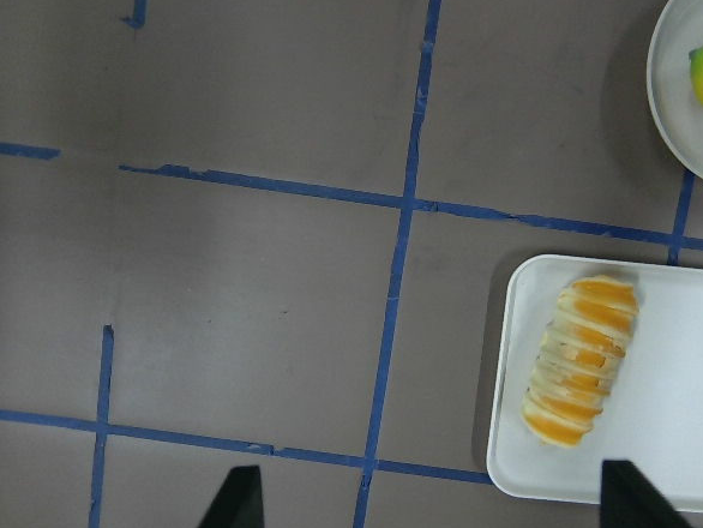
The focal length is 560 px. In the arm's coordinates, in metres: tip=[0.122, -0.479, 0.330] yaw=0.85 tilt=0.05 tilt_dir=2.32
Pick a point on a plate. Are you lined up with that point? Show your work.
Plate: at (686, 406)
Going straight down, the gripper lands at: (399, 316)
Offset right in the picture ≈ 0.259 m
Offset up in the picture ≈ -0.088 m
Picture right, in the arm's axes = (cos(yaw), sin(yaw)) = (cos(0.85), sin(0.85)) = (0.660, 0.751)
Picture up, in the arm's axes = (-sin(yaw), cos(yaw)) = (-0.751, 0.660)
Move = offset right * picture right + offset up * picture up = 0.259 * (0.660, 0.751) + (-0.088) * (-0.751, 0.660) = (0.237, 0.136) m
New position = tip + move = (0.122, -0.479) + (0.237, 0.136) = (0.359, -0.343) m
Length of the move = sqrt(0.237^2 + 0.136^2) = 0.273 m
Lined up (within 0.02 m)? 0.273 >= 0.02, so no
